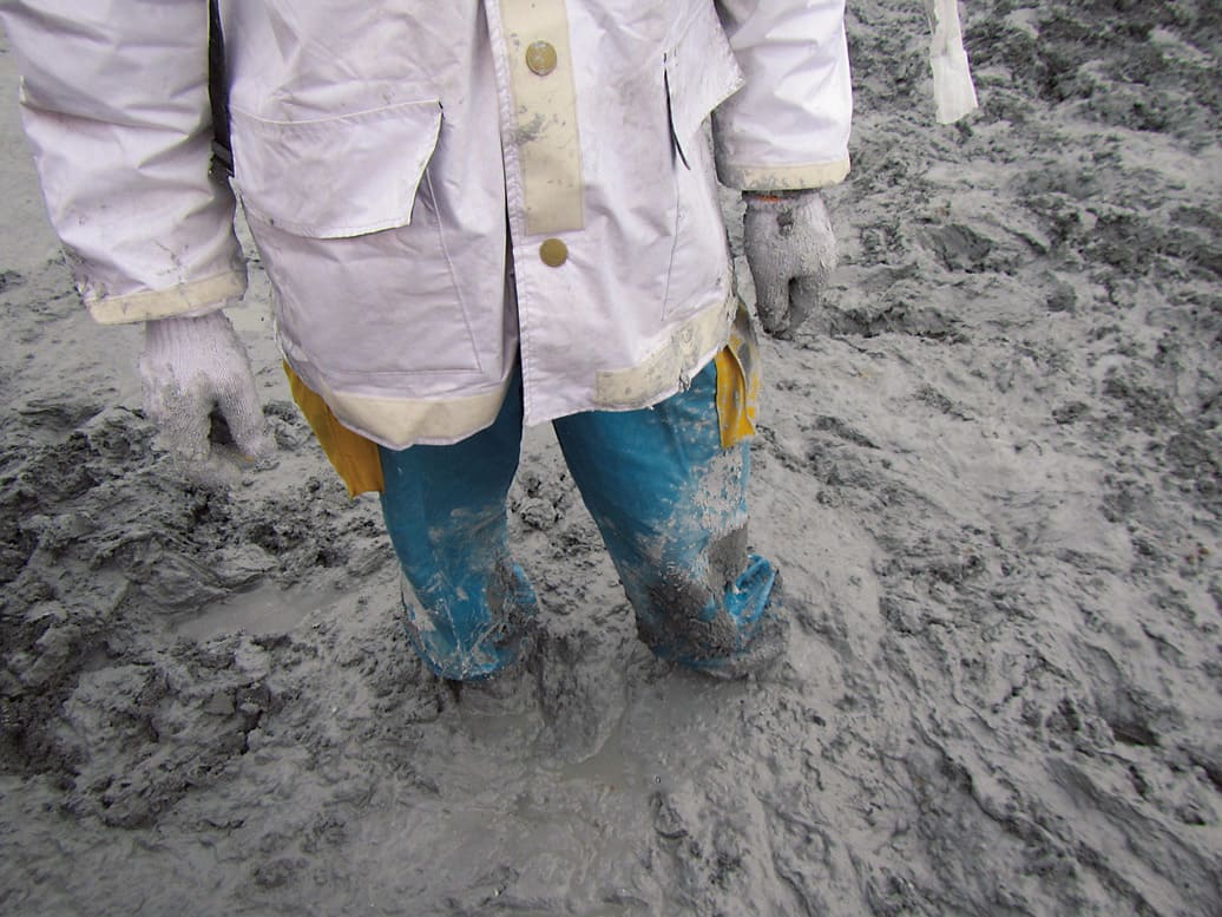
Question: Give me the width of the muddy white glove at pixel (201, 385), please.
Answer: 11.1 cm

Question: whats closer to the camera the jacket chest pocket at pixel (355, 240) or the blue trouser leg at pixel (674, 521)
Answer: The jacket chest pocket

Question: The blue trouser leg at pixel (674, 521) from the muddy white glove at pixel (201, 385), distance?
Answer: 51.9 cm

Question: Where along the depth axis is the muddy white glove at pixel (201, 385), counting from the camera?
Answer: 121.2 cm

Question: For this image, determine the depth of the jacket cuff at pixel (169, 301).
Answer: 114.3 cm

